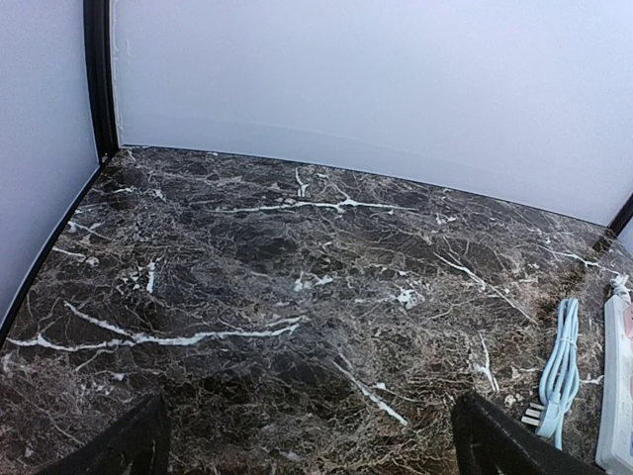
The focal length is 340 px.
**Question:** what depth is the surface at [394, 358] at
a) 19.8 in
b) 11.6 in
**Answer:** b

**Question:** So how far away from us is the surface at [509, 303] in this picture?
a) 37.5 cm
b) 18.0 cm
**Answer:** a

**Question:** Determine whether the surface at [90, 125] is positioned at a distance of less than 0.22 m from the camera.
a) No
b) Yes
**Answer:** a

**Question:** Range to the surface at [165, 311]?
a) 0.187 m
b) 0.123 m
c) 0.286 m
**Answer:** c

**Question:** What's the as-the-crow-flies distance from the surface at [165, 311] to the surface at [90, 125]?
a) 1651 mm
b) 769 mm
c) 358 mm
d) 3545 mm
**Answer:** c

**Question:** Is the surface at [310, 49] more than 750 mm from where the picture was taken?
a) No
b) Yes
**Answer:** a

